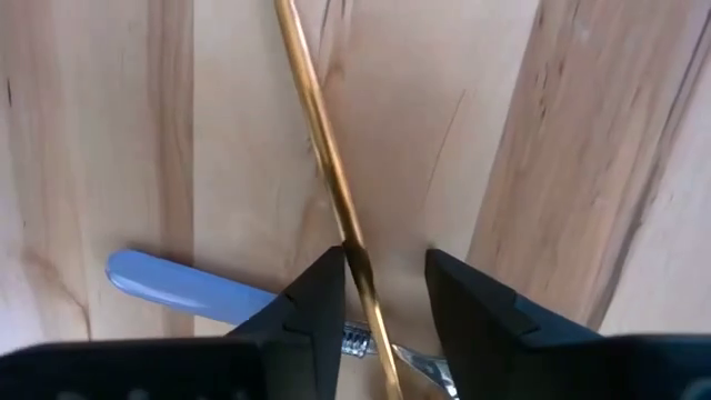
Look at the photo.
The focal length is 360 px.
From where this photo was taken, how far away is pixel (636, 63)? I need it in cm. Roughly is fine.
8 centimetres.
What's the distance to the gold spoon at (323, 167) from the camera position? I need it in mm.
87 millimetres.
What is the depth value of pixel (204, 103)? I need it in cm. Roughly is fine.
9 centimetres.
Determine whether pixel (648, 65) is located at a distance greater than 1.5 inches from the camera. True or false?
True.
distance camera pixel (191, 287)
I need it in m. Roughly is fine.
0.10 metres.
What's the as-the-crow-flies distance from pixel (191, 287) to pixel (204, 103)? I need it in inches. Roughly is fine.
2 inches.
